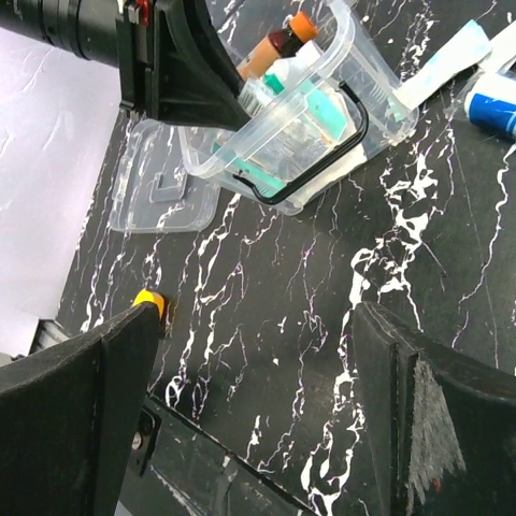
**Question:** Could you estimate how far the brown bottle is from the fingertips of the gripper? [inches]
**Answer:** 14.6 in.

